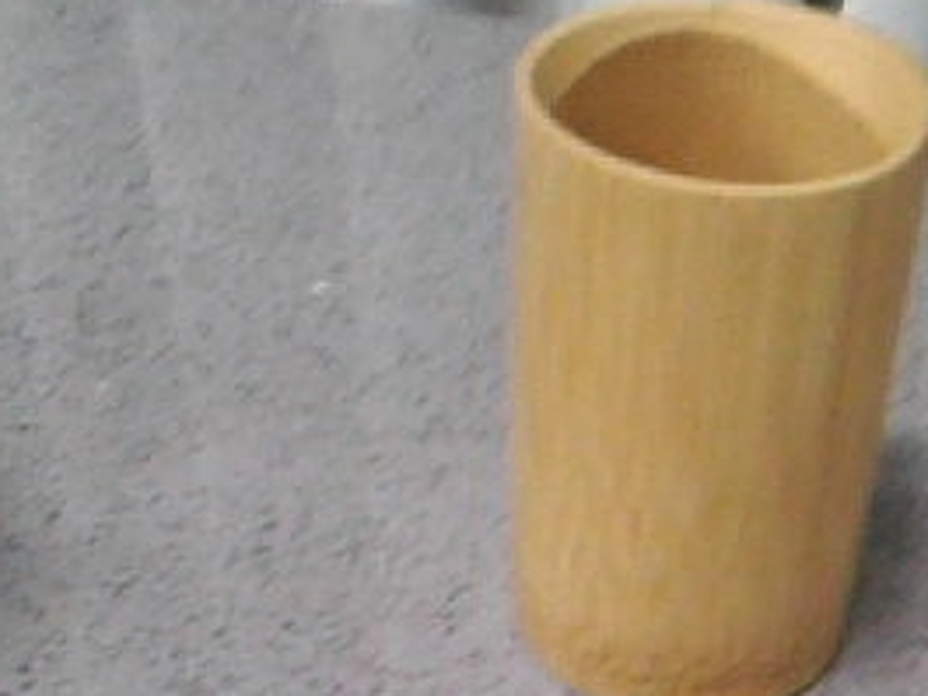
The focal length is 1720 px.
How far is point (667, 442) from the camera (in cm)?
32.0
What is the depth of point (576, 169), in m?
0.29
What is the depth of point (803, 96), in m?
0.34
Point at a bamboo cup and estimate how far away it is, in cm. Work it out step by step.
Pixel: (723, 152)
Edges: (517, 356), (891, 360)
Span in the image = √((891 − 517)² + (360 − 356)²) = 374 px
Physical span ≈ 7.2 cm
Distance = focal length × physical span ÷ span in the image = 1720 × 7.2 ÷ 374 = 33.1 cm
